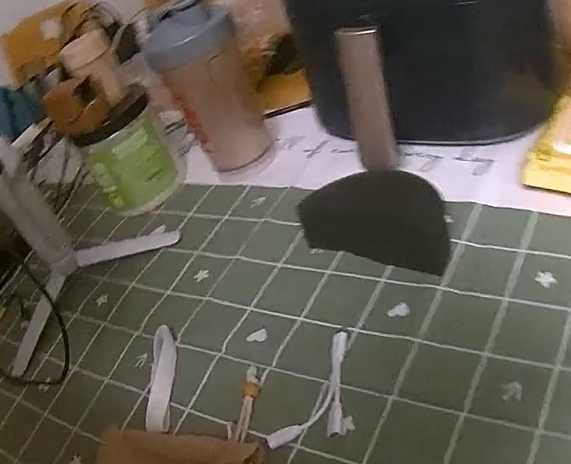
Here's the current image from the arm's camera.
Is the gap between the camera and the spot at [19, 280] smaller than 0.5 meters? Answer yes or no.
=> no
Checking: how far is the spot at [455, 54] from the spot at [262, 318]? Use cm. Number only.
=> 26.9
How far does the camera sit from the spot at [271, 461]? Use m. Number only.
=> 0.353
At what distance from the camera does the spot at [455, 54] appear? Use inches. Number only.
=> 18.4
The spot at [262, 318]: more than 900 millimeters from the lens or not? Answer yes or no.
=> no
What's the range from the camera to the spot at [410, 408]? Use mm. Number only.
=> 347
